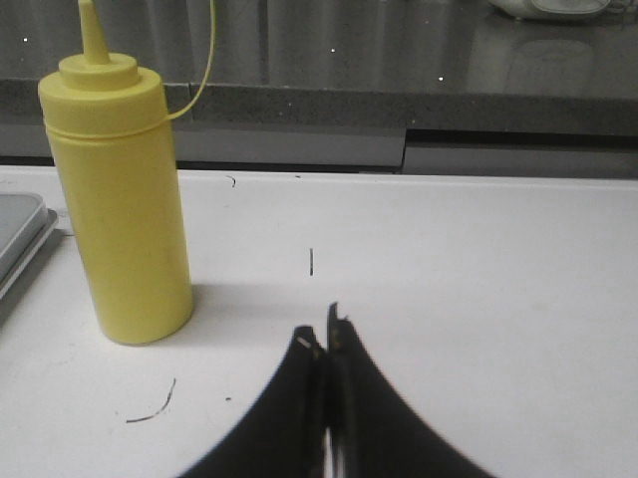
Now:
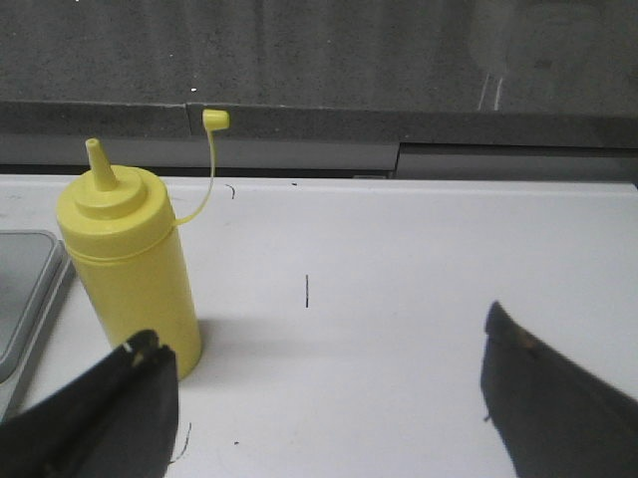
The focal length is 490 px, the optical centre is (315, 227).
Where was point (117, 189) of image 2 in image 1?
[108, 64]
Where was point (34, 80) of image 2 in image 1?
[37, 66]
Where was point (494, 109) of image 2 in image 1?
[501, 92]
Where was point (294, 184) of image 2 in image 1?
[298, 177]
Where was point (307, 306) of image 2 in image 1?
[311, 274]
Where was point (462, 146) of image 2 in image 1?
[470, 138]
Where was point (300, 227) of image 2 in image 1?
[304, 210]
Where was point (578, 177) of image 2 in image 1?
[592, 175]
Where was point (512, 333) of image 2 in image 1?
on the gripper
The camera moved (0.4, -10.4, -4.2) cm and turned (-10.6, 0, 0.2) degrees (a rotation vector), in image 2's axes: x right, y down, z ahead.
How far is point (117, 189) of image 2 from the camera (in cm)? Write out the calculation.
In image 1: (108, 64)
Lens distortion: small
Corrected for the turn = (108, 64) rotated by (10.6, 0, -0.2) degrees = (90, -44)
Shift in y = -44 - 189 = -233 px
Pixels from centre = -44 - 227 = -271 px
Depth = (focal length * move down - pixels from centre * move ahead) / shift = (490 * (-10.4) - (-271) * (-4.2)) / (-233) = (-5096 - 1138.2) / (-233) = -6234.2 / (-233) = 26.8 cm
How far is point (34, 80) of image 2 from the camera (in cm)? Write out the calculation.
In image 1: (37, 66)
Lens distortion: small
Corrected for the turn = (37, 66) rotated by (10.6, 0, -0.2) degrees = (13, -41)
Shift in y = -41 - 80 = -121 px
Pixels from centre = -41 - 227 = -268 px
Depth = (focal length * move down - pixels from centre * move ahead) / shift = (490 * (-10.4) - (-268) * (-4.2)) / (-121) = (-5096 - 1125.6) / (-121) = -6221.6 / (-121) = 51.4 cm
